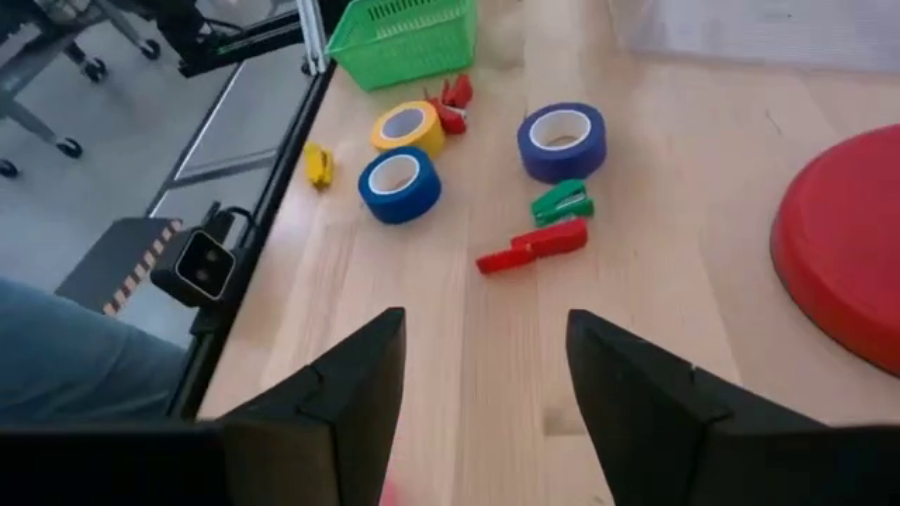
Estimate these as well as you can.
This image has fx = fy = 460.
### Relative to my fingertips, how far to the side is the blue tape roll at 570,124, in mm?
Right by 76mm

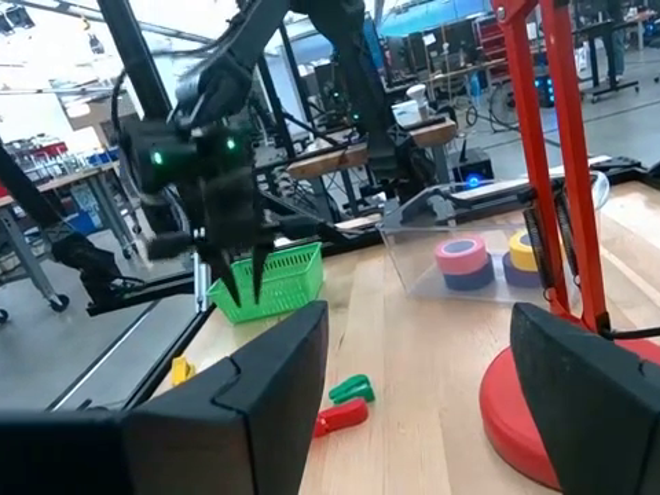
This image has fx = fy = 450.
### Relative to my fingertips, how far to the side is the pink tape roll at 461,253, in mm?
Right by 74mm

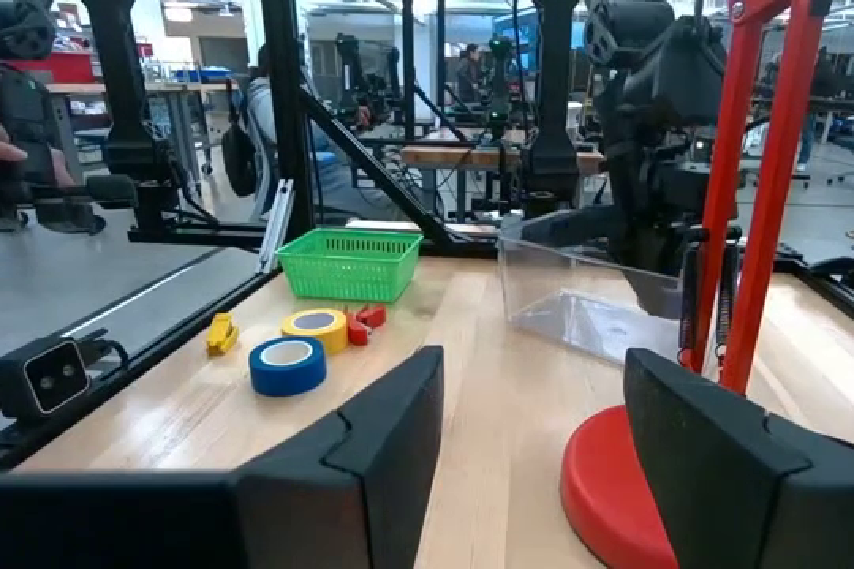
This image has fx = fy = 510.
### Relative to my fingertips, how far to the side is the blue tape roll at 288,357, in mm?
Left by 184mm

